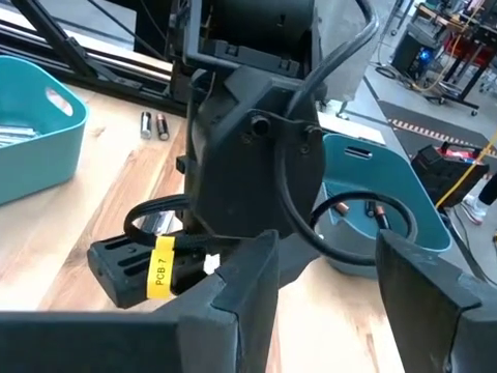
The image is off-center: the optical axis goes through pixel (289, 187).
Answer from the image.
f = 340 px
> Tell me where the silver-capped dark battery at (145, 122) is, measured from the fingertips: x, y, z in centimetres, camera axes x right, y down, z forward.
(-22.0, -11.1, 36.6)
